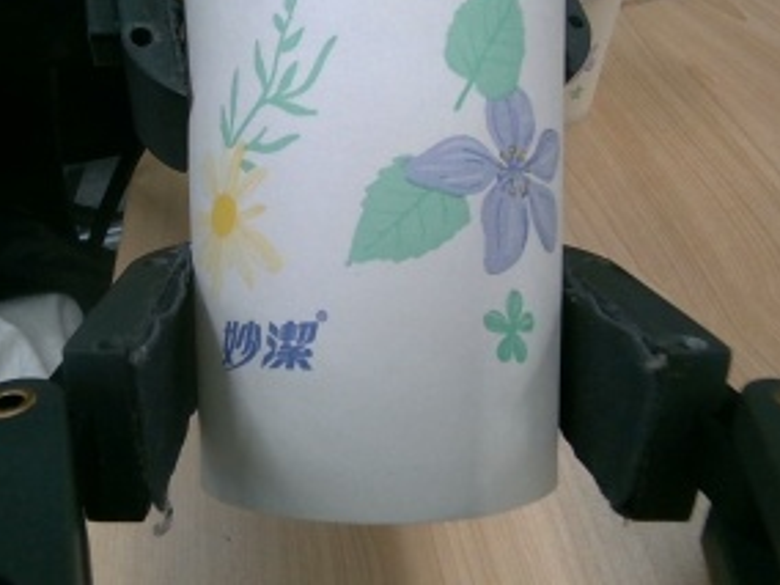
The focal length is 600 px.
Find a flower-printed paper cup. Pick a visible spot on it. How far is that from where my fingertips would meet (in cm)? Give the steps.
Where the fingertips would meet: pixel (364, 289), depth ~ 11.2 cm
Flower-printed paper cup: pixel (377, 39), depth ~ 6.7 cm
Ahead = object depth - fingertip depth = 6.7 - 11.2 = -4.5 cm
Right of the fingertips ~ -0.2 cm
Down from the fingertips ~ -3.1 cm
Distance = sqrt(ahead**2 + right**2 + down**2) = sqrt((-4.5)**2 + (-0.2)**2 + (-3.1)**2) = 5.5 cm
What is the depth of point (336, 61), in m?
0.07
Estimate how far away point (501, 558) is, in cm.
19.7
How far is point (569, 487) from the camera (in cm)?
20.8
